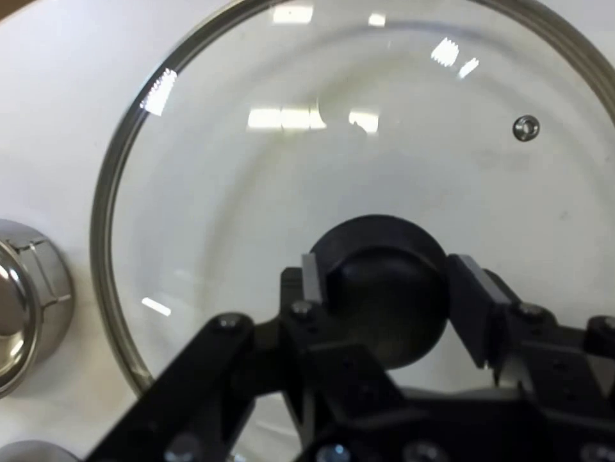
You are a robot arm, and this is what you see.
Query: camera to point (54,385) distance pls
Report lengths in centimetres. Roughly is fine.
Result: 28 centimetres.
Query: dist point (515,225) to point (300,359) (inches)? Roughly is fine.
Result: Looks like 6 inches.
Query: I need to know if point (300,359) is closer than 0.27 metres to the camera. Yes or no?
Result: yes
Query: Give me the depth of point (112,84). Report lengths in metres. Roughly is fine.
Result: I'd estimate 0.25 metres.
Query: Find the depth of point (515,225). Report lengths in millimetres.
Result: It's 229 millimetres away.
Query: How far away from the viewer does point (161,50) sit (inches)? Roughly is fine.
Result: Around 10 inches.
